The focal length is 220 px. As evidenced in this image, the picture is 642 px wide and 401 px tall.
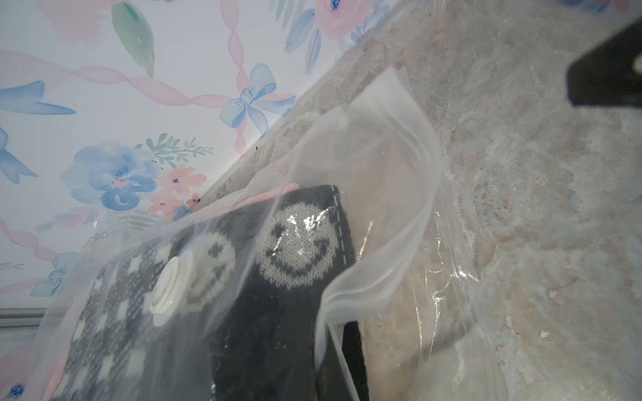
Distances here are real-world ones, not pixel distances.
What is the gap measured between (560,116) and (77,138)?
734mm

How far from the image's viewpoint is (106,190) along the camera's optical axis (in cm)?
44.7

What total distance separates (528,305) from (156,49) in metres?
0.612

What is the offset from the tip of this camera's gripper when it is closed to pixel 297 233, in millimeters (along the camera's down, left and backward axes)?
(-32, 13, -55)

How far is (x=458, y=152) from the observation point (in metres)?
0.340

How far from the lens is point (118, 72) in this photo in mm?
351

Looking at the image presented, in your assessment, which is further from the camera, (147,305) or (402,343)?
(402,343)

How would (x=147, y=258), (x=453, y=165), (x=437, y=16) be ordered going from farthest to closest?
(x=437, y=16) > (x=453, y=165) > (x=147, y=258)

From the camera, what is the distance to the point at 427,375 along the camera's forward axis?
27.1cm

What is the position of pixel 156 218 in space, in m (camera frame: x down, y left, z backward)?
(0.031, 0.387, -0.542)

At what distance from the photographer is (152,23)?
1.110ft

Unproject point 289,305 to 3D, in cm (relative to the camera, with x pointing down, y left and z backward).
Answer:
(5.5, 1.6, -12.9)

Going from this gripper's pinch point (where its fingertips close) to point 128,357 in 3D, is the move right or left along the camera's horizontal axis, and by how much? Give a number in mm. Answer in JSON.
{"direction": "left", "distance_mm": 137}

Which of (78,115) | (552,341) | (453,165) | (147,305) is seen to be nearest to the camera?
(147,305)

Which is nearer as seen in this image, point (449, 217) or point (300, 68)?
point (449, 217)

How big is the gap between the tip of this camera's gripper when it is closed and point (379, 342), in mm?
254

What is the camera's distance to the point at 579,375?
0.225 m

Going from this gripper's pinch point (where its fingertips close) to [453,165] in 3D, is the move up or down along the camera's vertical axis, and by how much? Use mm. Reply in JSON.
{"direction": "up", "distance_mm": 106}

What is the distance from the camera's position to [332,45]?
0.505m

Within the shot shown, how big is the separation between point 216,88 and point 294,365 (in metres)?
0.488

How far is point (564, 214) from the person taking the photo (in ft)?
0.886

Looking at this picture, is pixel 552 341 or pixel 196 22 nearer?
pixel 552 341

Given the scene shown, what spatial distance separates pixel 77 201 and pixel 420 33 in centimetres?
73.8

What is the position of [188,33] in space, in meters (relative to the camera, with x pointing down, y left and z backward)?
(-0.262, 0.209, -0.367)

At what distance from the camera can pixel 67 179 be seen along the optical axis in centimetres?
40.3

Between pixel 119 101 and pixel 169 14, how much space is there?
0.156 meters

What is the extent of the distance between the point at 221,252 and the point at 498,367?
0.316m
